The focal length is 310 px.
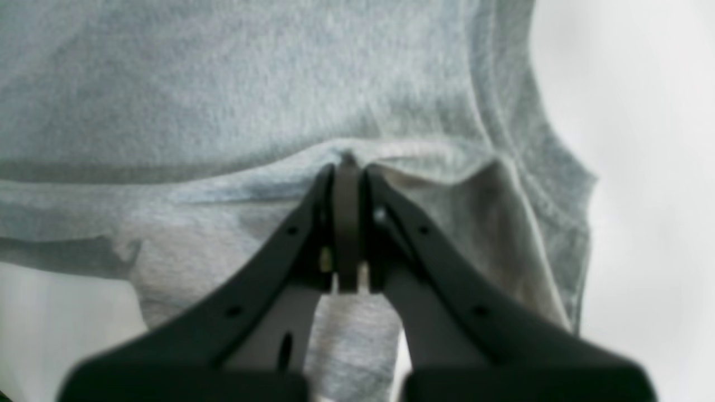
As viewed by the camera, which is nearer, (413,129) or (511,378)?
(511,378)

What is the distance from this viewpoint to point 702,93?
14.2 cm

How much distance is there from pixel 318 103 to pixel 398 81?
51mm

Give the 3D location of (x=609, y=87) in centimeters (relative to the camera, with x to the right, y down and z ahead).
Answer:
(12.6, -5.7, 15.2)

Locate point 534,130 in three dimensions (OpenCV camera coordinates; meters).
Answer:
(0.092, -0.037, 0.160)

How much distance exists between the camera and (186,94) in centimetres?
22.0

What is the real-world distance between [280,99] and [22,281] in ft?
0.919

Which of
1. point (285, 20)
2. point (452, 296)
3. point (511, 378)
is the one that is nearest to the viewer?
point (511, 378)

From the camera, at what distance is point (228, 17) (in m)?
0.214

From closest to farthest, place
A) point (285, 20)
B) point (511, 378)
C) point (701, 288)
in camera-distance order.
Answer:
point (511, 378), point (701, 288), point (285, 20)

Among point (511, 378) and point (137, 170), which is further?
point (137, 170)

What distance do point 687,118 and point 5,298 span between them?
0.498 metres

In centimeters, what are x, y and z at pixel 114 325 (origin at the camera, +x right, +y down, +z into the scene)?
(-18.0, 9.2, 22.4)

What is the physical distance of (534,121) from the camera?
0.524 ft

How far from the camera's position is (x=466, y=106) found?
6.65 inches

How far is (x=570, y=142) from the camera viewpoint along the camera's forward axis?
0.155 metres

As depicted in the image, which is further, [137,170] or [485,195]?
[137,170]

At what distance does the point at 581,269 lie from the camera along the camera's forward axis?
0.151 meters

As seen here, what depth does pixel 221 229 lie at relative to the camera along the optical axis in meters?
0.182

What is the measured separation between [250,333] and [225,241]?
14.2 centimetres

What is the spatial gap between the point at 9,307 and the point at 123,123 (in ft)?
0.652

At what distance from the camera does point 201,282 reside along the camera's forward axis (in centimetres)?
19.0
